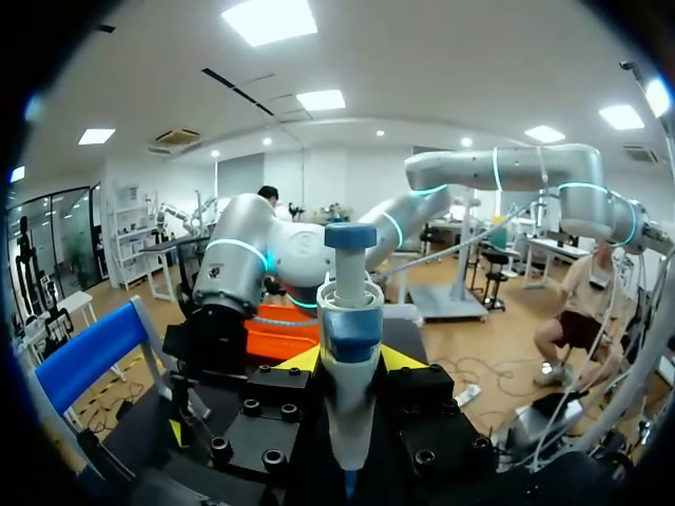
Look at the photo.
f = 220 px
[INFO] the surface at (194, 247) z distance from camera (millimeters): 1438
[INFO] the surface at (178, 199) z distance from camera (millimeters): 4161
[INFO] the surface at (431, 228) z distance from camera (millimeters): 4615
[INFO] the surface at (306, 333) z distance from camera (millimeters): 649
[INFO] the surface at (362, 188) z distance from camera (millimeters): 5002
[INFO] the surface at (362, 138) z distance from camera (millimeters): 4303
